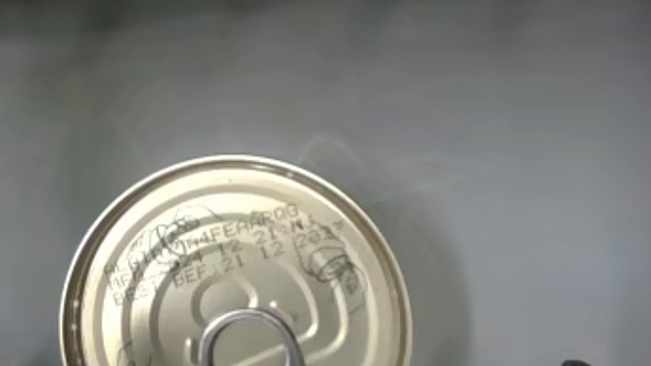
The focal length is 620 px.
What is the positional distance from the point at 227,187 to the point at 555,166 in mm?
90

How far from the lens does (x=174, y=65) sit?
0.517 ft

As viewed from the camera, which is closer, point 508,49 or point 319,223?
point 319,223

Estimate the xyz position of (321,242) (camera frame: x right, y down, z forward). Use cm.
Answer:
(-0.1, 1.3, 13.5)

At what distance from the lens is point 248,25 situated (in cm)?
15.9

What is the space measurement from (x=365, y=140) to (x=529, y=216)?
0.048 metres

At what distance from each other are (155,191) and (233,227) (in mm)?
19

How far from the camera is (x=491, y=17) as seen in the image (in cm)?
16.7

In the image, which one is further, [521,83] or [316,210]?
[521,83]

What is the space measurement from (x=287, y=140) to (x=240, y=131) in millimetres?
13

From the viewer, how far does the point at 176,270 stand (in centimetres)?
13.2

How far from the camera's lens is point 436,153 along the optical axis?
0.166m

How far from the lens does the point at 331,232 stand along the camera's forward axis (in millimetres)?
135

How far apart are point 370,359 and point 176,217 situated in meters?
0.052

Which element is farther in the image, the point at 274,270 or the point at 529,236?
the point at 529,236

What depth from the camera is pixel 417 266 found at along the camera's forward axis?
167 millimetres

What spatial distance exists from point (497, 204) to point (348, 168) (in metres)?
0.041

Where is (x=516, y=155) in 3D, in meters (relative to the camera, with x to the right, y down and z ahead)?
(0.049, -0.007, 0.169)

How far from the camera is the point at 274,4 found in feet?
0.523

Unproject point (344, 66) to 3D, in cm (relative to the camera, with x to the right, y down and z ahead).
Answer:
(0.4, -3.0, 16.3)

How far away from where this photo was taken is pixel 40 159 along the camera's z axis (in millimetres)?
154
